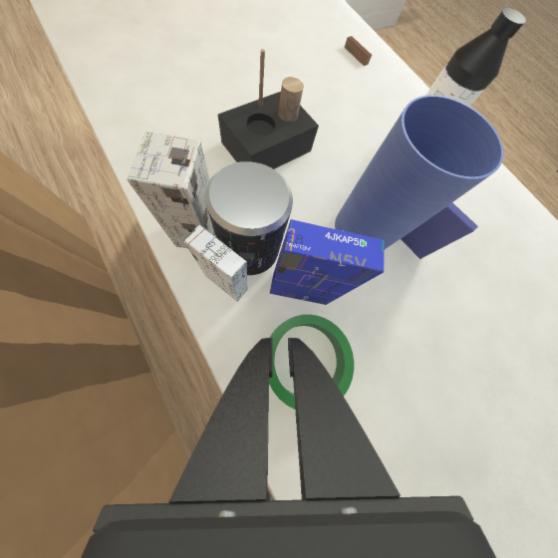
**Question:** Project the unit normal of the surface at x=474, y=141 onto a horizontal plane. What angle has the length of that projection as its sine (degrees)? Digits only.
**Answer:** 90

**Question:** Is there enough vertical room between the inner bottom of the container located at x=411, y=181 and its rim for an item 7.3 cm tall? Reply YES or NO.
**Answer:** YES

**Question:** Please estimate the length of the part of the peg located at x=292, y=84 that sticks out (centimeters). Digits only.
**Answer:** 3.7

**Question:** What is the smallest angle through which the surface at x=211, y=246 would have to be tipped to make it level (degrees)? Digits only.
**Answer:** 0

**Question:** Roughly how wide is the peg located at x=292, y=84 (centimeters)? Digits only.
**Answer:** 2.8

